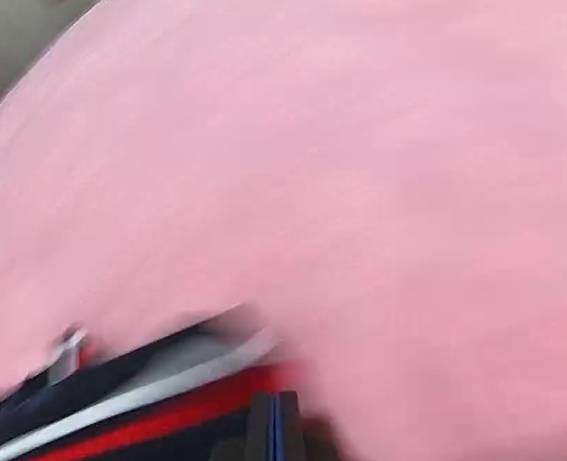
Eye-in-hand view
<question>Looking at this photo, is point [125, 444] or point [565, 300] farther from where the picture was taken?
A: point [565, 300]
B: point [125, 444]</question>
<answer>B</answer>
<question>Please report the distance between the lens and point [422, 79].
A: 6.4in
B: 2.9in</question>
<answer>A</answer>
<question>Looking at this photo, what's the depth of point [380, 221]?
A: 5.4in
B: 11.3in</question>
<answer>A</answer>
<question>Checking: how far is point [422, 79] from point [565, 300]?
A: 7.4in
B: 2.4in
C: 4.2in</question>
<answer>C</answer>
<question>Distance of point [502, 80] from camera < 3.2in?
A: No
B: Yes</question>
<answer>A</answer>
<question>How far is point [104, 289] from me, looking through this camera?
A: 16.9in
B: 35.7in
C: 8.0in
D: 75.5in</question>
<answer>C</answer>
